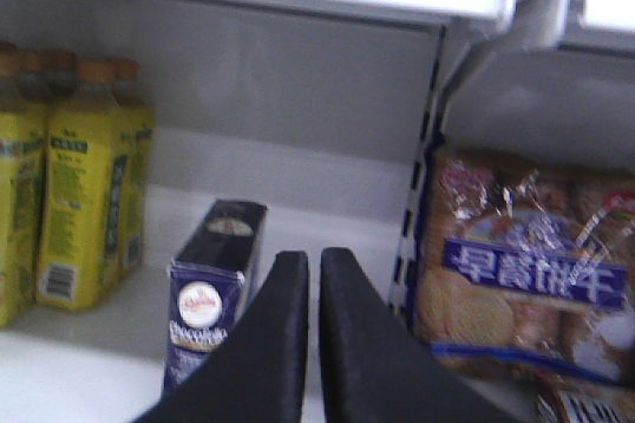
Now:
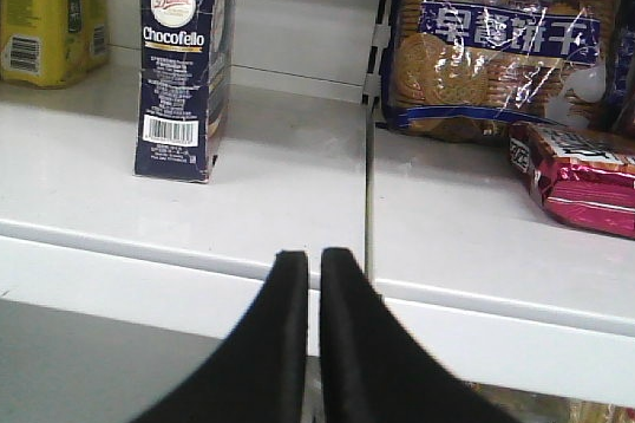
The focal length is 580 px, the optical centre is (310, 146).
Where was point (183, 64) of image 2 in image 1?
hidden
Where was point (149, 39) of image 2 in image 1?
[175, 335]
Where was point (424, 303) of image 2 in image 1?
out of view
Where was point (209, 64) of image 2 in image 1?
hidden
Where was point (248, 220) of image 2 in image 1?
out of view
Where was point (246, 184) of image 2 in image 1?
out of view
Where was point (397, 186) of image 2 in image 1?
out of view
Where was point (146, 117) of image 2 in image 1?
hidden
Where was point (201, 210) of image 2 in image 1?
out of view
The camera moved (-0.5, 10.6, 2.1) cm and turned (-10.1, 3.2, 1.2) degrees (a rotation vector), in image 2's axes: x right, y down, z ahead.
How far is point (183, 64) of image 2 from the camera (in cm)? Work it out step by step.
Same point in image 1: hidden, so can't triangulate
Estimated depth ≈ 31.4 cm
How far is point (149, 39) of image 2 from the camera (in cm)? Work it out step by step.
Same point in image 1: (175, 335)
Lens distortion: small
With the camera's turn undone = (175, 335) rotated by (10.1, -3.2, -1.2) degrees = (149, 232)
Disparity in y = 232 - 39 = 193 px
Pixels from centre = 232 - 146 = 86 px
Depth = (focal length · move down - pixels from centre · move ahead) / disparity = (580 · 10.6 - 86 · 2.1) / 193 = (6148 - 180.6) / 193 = 5967.4 / 193 = 30.9 cm
